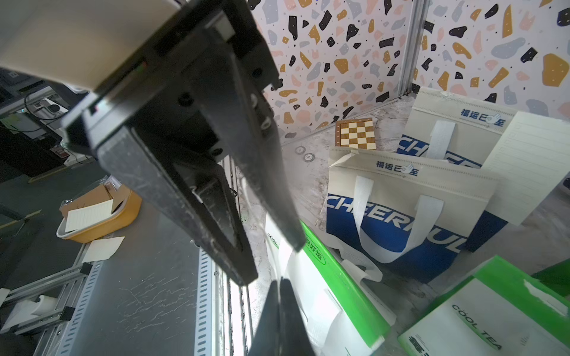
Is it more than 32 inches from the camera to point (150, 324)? nope
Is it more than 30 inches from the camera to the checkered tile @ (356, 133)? nope
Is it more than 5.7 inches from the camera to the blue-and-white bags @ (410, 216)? yep
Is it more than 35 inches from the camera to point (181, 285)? nope
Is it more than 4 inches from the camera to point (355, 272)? yep
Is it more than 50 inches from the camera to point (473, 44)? nope
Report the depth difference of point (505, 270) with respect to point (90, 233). -19.6 inches
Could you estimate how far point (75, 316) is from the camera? 21.2 inches
